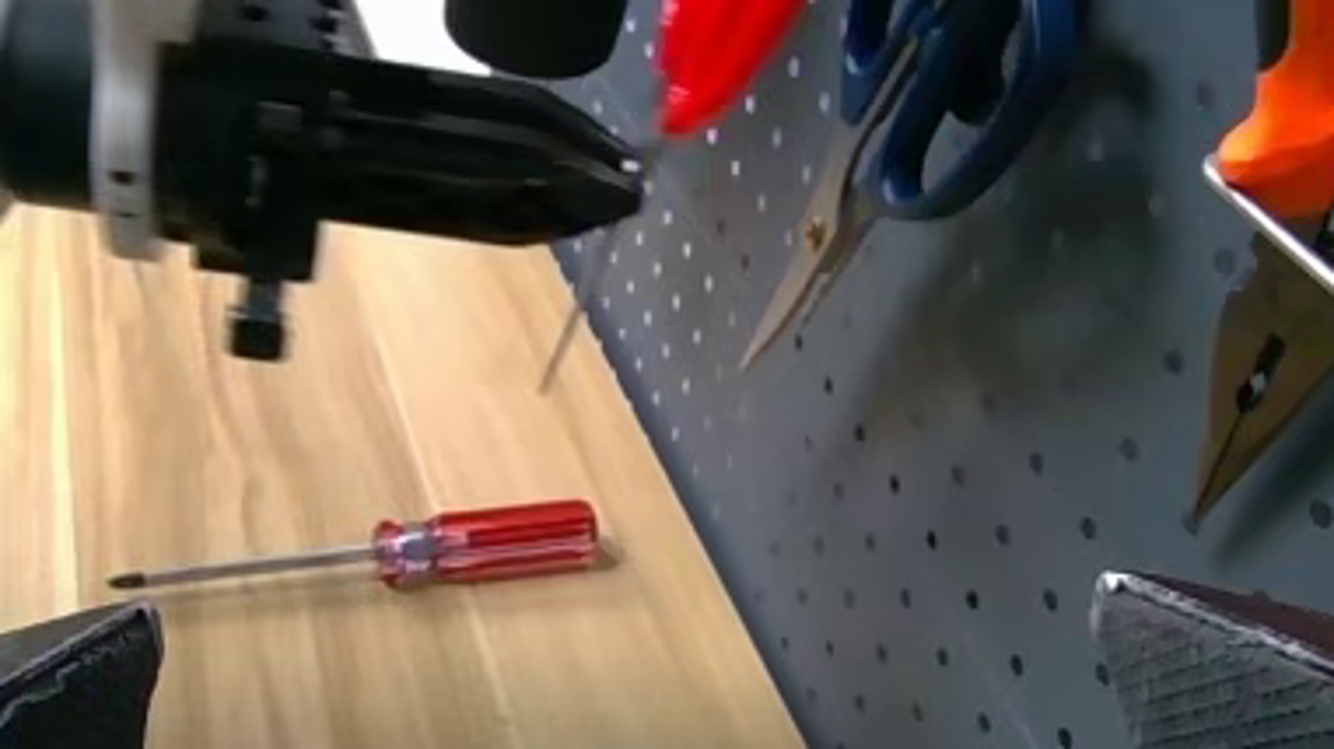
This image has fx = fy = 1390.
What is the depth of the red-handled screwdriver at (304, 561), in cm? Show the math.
Physical size ≈ 18.0 cm
Opposite edges: (110, 581), (597, 533)
Size in pixels = √((597 − 110)² + (581 − 533)²) = 489 px
Depth = focal length × physical size ÷ size in pixels = 1390 × 18.0 ÷ 489 = 51.2 cm
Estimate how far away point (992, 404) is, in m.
0.348
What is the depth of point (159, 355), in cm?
59.7
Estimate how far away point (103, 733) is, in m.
0.092
